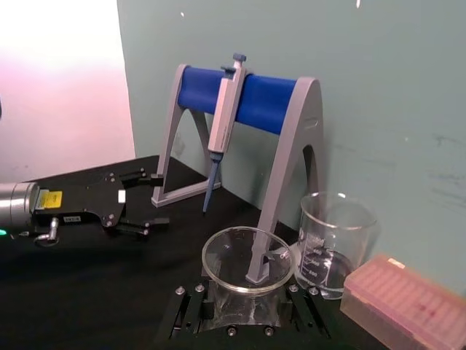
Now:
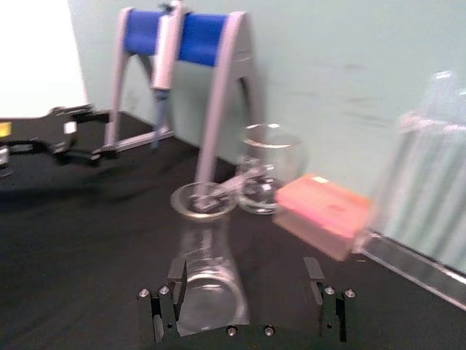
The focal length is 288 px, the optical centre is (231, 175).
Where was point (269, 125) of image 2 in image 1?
[334, 195]
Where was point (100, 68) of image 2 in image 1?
[150, 113]
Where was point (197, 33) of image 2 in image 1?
[259, 95]
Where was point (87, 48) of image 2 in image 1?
[139, 93]
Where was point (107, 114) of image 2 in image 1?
[162, 178]
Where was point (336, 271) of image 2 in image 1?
out of view
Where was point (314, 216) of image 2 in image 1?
[396, 317]
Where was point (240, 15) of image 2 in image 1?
[310, 82]
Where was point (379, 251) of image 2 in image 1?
out of view
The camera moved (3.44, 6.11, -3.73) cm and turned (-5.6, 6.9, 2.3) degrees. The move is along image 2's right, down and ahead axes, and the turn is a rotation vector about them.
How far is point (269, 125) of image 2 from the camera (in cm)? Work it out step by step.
Match in image 1: (334, 195)
Lens distortion: small
Corrected for the turn = (334, 195) rotated by (5.6, -6.9, -2.3) degrees = (296, 163)
Shift in y = 163 - 125 = 38 px
Pixels from centre = 163 - 175 = -12 px
Depth = (focal length · move down - pixels from centre · move ahead) / shift = (288 · 6.11 - (-12) · (-3.73)) / 38 = (1759.68 - 44.76) / 38 = 1714.92 / 38 = 45.1 cm
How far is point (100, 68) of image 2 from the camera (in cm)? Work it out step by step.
Match in image 1: (150, 113)
Lens distortion: small
Corrected for the turn = (150, 113) rotated by (5.6, -6.9, -2.3) degrees = (105, 84)
Shift in y = 84 - 68 = 16 px
Pixels from centre = 84 - 175 = -91 px
Depth = (focal length · move down - pixels from centre · move ahead) / shift = (288 · 6.11 - (-91) · (-3.73)) / 16 = (1759.68 - 339.43) / 16 = 1420.25 / 16 = 88.8 cm
